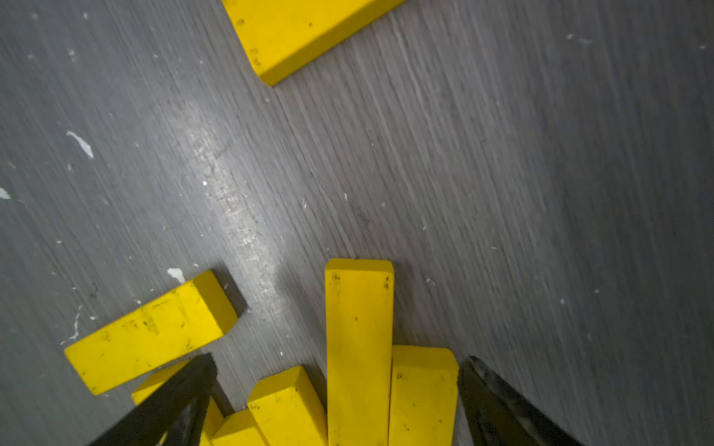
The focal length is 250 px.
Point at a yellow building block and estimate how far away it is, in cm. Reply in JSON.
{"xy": [358, 281], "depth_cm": 10.5}
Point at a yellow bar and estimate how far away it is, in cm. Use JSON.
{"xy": [425, 369], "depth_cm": 11.1}
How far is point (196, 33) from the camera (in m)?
0.11
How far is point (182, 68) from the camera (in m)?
0.11
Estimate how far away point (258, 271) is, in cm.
12.6
